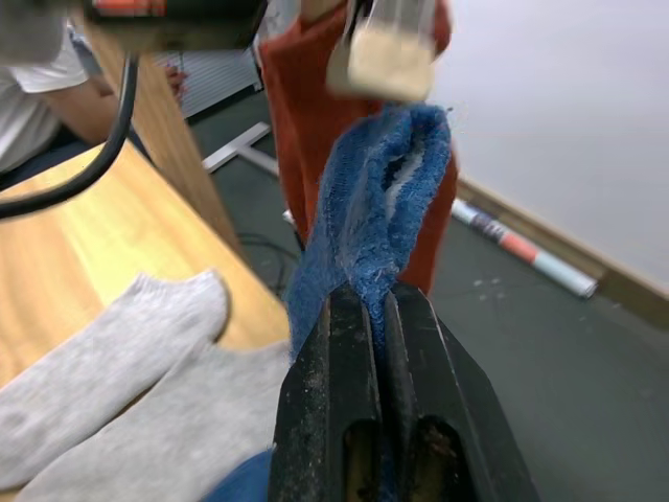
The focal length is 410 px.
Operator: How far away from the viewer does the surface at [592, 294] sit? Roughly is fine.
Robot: 0.99 meters.
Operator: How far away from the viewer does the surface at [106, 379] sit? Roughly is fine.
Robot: 0.27 meters.
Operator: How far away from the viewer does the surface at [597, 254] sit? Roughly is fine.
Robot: 0.95 meters.
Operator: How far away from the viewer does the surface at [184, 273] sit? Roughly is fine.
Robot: 0.33 meters.
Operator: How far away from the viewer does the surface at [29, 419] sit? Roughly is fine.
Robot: 0.26 meters.
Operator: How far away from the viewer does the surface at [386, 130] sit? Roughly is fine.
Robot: 0.11 meters.
